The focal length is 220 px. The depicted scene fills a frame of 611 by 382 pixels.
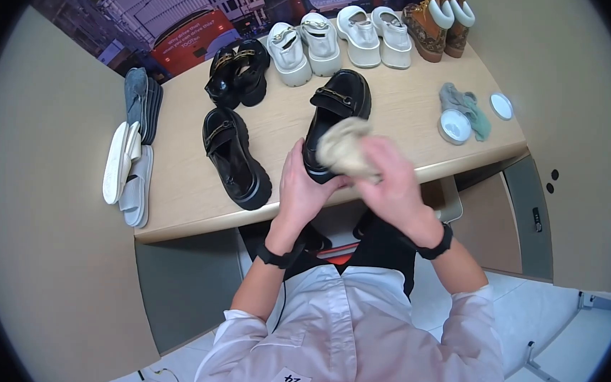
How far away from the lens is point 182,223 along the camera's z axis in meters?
0.506

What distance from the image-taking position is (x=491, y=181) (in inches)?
26.64

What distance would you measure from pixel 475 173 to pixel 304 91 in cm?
75.4

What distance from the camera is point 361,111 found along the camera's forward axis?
1.373 feet

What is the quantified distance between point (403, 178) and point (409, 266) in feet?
1.227

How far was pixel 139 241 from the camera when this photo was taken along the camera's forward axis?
0.520 meters

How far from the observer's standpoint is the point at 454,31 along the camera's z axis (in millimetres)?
375

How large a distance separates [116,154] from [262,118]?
43.5cm

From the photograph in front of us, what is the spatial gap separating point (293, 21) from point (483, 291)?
0.845 m

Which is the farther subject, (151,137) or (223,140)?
(151,137)

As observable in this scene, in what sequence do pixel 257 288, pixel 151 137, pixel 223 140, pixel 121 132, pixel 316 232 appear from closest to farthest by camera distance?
pixel 257 288 < pixel 223 140 < pixel 121 132 < pixel 151 137 < pixel 316 232

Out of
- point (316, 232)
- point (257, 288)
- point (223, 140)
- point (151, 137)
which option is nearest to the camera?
point (257, 288)

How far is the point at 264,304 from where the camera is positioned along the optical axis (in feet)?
1.247

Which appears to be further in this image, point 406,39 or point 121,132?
point 121,132

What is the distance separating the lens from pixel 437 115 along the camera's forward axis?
43.3cm

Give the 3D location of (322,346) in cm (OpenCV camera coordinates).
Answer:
(2.1, 21.4, 24.7)

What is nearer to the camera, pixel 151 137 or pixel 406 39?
pixel 406 39

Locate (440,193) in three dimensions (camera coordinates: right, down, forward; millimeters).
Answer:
(719, 17, 1016)

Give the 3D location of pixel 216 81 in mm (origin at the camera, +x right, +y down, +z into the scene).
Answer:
(-222, -271, 466)

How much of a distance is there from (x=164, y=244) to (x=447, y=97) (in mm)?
856

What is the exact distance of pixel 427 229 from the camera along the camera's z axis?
293 mm

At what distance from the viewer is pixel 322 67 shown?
48.1cm

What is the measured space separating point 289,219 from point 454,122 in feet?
1.421
